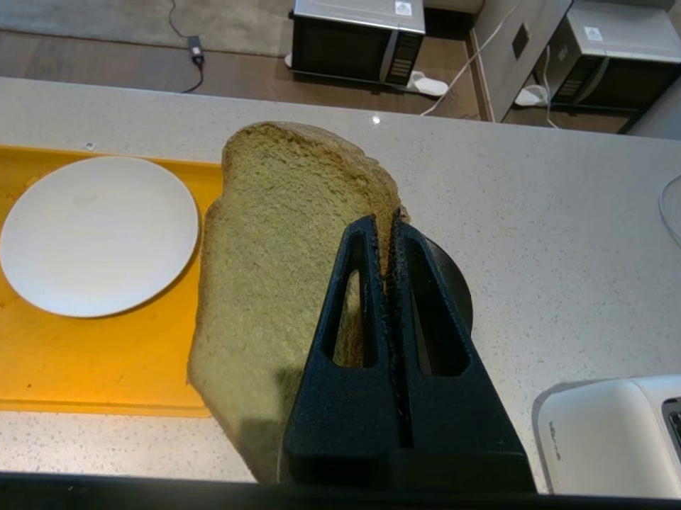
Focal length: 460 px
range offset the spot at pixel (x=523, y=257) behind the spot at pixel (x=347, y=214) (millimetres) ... 448
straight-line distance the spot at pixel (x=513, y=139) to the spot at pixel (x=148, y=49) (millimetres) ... 1641
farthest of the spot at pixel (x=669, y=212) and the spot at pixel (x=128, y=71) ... spot at pixel (x=128, y=71)
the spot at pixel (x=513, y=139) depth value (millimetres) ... 675
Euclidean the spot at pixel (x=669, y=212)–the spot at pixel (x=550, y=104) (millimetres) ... 1537
